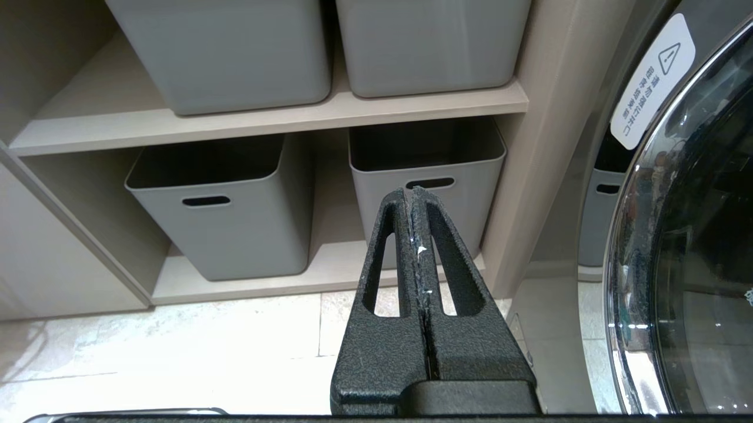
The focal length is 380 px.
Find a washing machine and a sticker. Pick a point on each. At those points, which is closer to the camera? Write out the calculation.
Washing machine: pixel (665, 234), depth ≈ 32.0 cm
Sticker: pixel (667, 59), depth ≈ 27.0 cm
Compare the depths: 27.0 < 32.0
Answer: sticker
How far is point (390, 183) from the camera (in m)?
0.62
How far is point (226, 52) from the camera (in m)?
0.47
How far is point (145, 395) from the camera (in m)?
0.70
